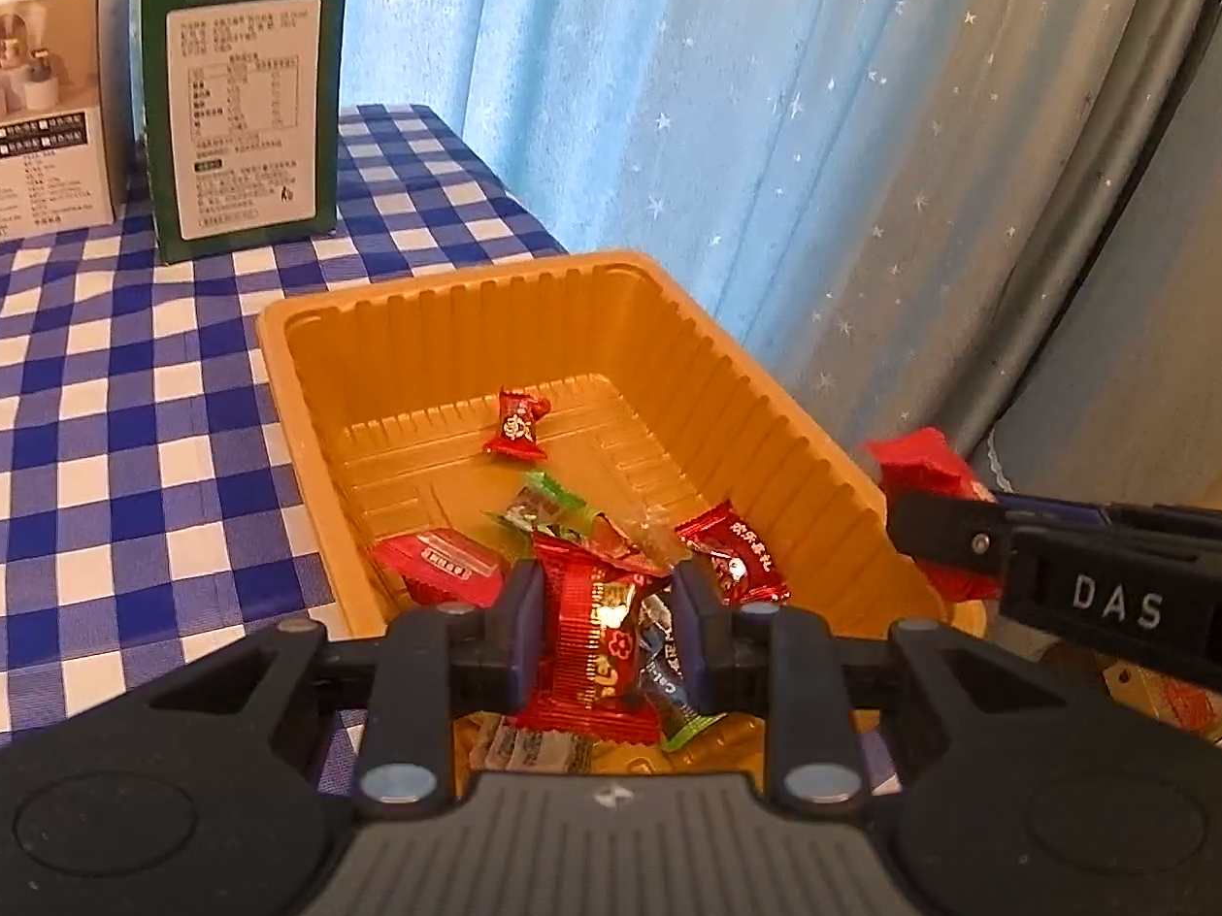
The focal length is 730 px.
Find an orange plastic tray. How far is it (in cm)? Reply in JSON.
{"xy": [385, 379], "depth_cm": 34.2}
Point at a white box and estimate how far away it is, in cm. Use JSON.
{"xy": [50, 20], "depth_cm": 31.5}
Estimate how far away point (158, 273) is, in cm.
39.7
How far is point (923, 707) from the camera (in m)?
0.074
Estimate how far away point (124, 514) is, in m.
0.272
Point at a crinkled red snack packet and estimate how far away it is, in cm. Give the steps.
Location: (520, 410)
Opposite edges: (513, 457), (529, 394)
Size in the image = sqrt((529 - 513)**2 + (457 - 394)**2) = 65 px
Real size ~ 3.3 cm
Depth = focal length * real size / size in the image = 730 * 3.3 / 65 = 37.1 cm
